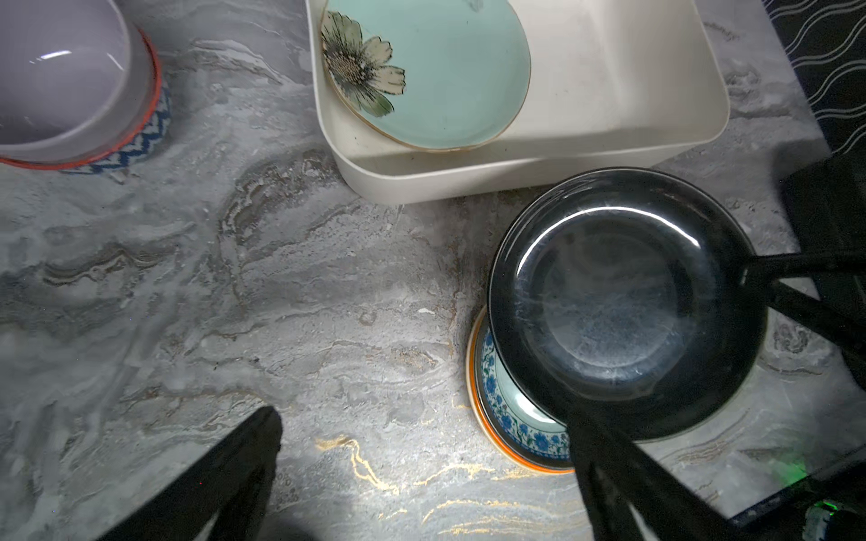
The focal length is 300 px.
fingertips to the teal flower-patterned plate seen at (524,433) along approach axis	4.0 inches
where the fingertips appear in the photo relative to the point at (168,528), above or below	above
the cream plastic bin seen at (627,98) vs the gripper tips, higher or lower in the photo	higher
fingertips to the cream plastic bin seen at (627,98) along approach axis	13.1 inches
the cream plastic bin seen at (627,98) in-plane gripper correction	9.5 inches to the right / 3.2 inches up
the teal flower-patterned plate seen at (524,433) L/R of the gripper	right
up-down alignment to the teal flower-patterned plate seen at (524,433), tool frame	5.9 inches down
